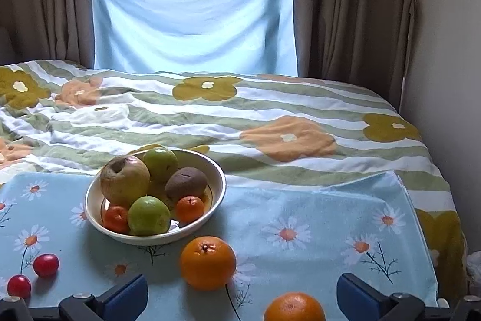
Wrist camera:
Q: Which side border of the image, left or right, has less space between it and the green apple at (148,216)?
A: Left
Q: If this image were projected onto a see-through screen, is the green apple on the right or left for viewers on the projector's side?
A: Left
